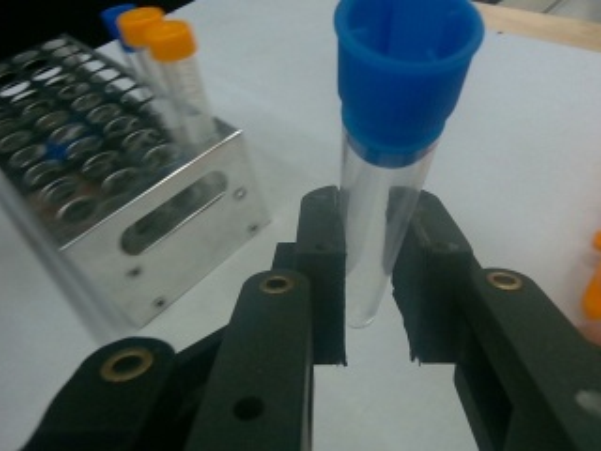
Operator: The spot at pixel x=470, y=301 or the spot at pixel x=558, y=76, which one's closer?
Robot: the spot at pixel x=470, y=301
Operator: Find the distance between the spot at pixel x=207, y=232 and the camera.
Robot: about 23.9 cm
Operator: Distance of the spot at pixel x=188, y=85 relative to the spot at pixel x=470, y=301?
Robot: about 17.5 cm
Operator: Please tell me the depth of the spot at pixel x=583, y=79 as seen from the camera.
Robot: about 31.1 cm
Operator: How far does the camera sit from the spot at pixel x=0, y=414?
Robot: about 22.3 cm
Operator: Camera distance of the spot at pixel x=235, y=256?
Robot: about 26.1 cm
